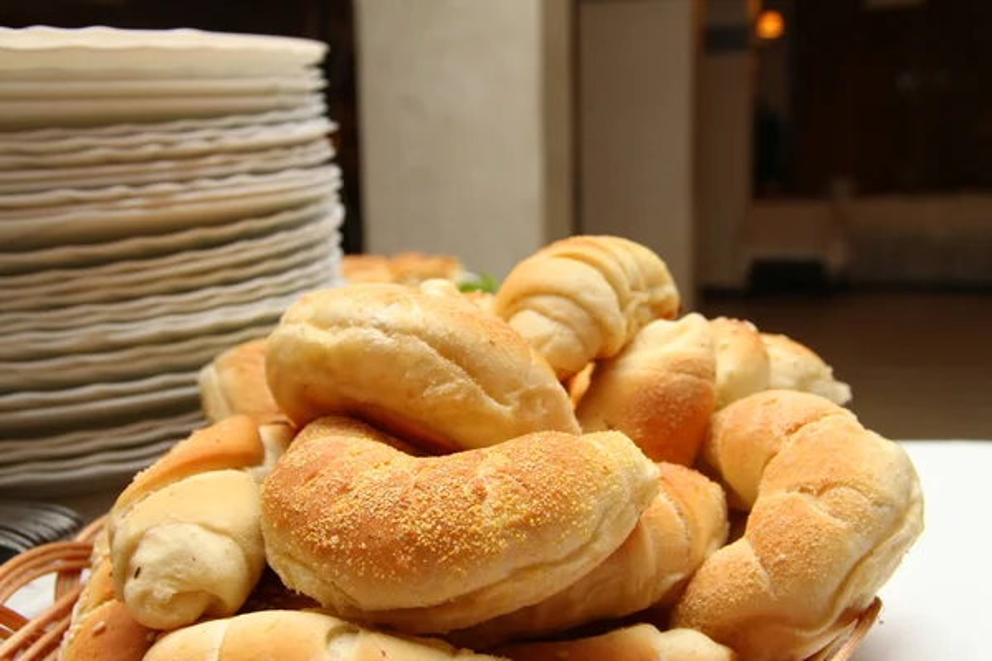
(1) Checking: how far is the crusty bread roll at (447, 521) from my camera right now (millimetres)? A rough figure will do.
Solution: 439 millimeters.
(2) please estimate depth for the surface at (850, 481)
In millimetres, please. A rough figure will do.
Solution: 501 millimeters.
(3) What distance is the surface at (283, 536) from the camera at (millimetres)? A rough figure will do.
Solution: 461 millimeters.
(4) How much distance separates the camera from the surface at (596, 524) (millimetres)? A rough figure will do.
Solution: 451 millimeters.
